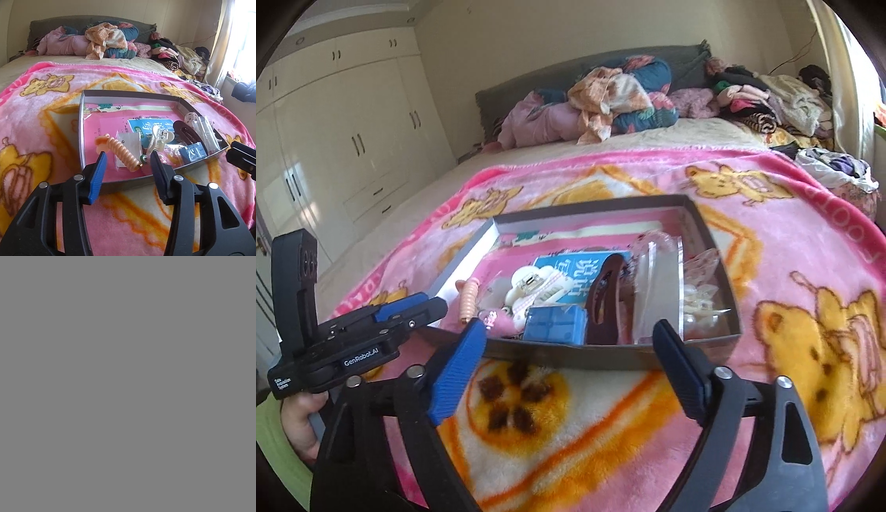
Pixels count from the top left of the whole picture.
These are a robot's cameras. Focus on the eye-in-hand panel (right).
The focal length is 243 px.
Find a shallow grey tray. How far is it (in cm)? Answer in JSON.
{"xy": [580, 360], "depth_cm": 16.4}
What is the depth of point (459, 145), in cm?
251.0
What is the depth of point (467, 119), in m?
2.273
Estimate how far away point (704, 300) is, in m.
0.158
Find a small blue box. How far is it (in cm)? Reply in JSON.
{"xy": [555, 325], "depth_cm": 16.5}
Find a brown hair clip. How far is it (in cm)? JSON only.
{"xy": [607, 300], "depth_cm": 18.8}
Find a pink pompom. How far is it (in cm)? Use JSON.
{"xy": [498, 322], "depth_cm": 19.8}
